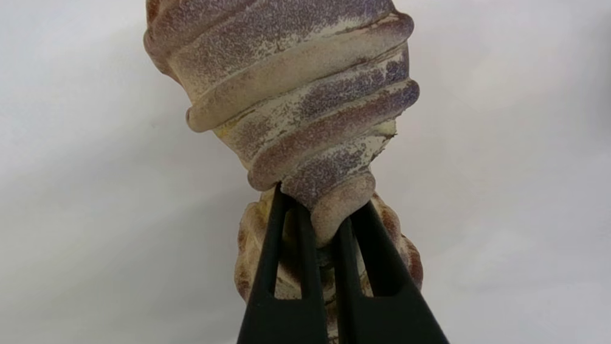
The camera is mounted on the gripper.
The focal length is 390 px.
[request] Depth of the surface at (103, 126) from the viewer? Use a full sentence.
[reply] The surface at (103, 126) sits 0.161 m from the camera.
[request] Please estimate how far the surface at (103, 126) lies from the surface at (559, 0). Use a full sentence.
[reply] In the real scene, the surface at (103, 126) and the surface at (559, 0) are separated by 0.209 m, point to point.
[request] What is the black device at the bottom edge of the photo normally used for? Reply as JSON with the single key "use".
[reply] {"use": "gripping and holding objects"}
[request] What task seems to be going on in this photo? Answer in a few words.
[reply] Grasping a ridged brownish object
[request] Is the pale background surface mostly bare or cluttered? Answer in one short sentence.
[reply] The pale background surface is mostly bare.
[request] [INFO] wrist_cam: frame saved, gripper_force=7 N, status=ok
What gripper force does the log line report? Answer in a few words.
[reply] 7 N
[request] Could you tell me how far apart the surface at (100, 118) and the spot @ (292, 72) really are? Use a full sentence.
[reply] The straight-line distance between the surface at (100, 118) and the spot @ (292, 72) is 0.105 m.
